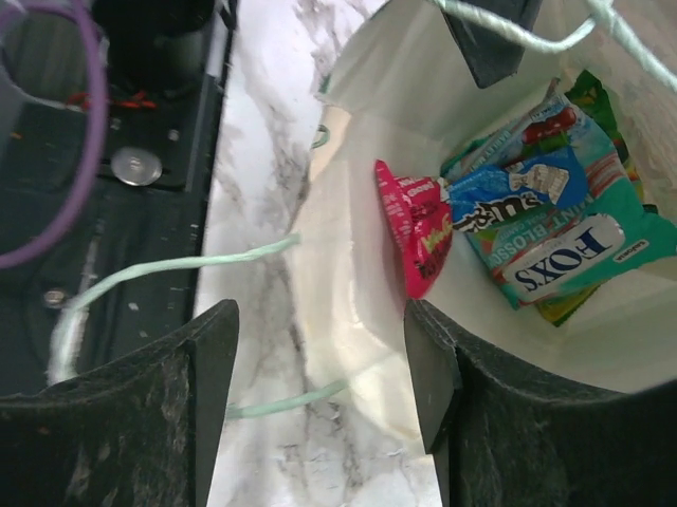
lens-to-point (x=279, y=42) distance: 37 cm
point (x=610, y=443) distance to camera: 5 cm
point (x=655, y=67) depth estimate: 12 cm
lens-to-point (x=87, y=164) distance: 21 cm
